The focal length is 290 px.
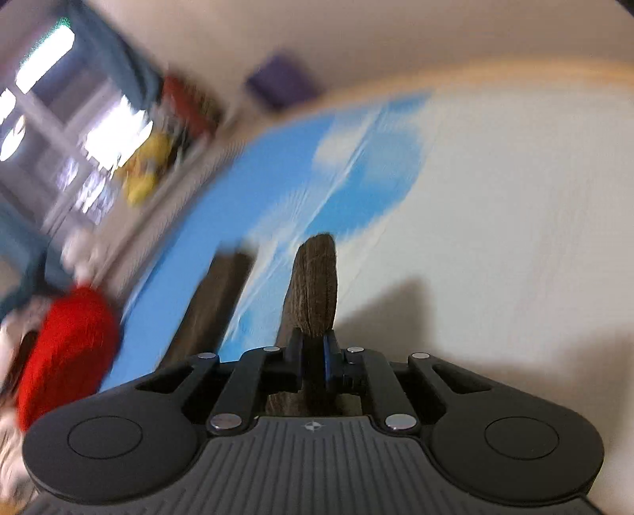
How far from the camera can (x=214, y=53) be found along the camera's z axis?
1086 millimetres

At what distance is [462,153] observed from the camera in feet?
1.082

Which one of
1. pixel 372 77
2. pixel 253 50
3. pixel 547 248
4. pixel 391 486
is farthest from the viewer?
pixel 253 50

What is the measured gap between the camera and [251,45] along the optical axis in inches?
40.31

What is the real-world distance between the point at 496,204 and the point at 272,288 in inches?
12.22

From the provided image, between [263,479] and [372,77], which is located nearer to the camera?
[263,479]

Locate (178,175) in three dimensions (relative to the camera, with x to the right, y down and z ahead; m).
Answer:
(-0.602, -0.403, 1.185)

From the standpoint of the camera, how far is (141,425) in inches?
1.95

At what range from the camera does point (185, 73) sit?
1.056 m

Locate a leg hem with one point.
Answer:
(314, 277)

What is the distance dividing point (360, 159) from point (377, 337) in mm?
325

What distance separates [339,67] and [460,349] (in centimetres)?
109.9

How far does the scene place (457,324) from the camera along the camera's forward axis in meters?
0.223

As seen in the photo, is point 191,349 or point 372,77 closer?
point 191,349

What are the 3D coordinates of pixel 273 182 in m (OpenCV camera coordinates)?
(-0.092, -0.192, 0.655)

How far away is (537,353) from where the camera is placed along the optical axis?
0.537 ft

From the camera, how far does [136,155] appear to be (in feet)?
3.708

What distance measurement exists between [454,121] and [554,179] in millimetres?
205
